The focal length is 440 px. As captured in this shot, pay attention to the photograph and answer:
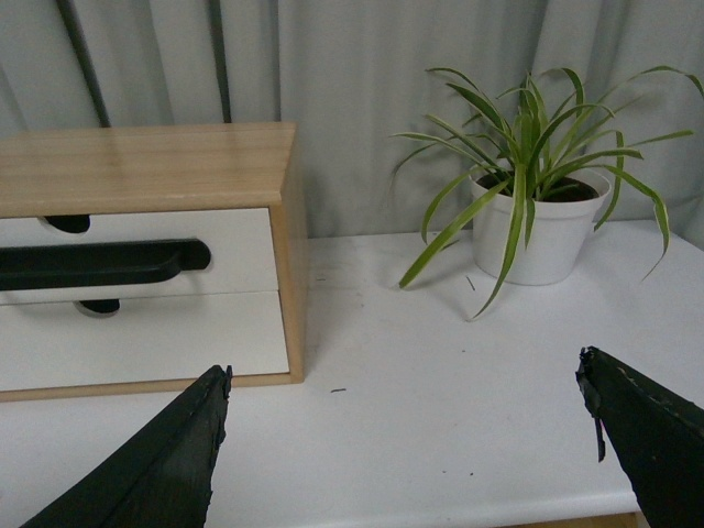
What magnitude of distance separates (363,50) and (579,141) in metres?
0.299

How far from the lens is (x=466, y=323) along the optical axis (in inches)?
20.72

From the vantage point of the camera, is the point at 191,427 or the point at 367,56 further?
the point at 367,56

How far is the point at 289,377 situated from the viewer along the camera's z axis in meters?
0.449

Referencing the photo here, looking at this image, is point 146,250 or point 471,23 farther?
point 471,23

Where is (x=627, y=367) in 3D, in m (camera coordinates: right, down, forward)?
(0.057, 0.020, 0.090)

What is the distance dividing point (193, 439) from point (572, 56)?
654 millimetres

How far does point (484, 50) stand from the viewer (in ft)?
1.865

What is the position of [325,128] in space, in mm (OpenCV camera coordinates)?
(-37, -193, 597)

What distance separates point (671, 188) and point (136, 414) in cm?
80.0

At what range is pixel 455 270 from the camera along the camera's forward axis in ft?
2.052

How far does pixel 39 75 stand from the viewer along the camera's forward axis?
527mm

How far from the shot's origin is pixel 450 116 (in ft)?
1.997

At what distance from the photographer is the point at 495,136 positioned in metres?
0.615

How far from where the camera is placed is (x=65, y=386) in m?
0.436

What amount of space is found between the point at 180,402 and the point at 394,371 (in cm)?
39.7

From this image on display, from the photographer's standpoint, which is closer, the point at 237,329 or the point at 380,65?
the point at 237,329
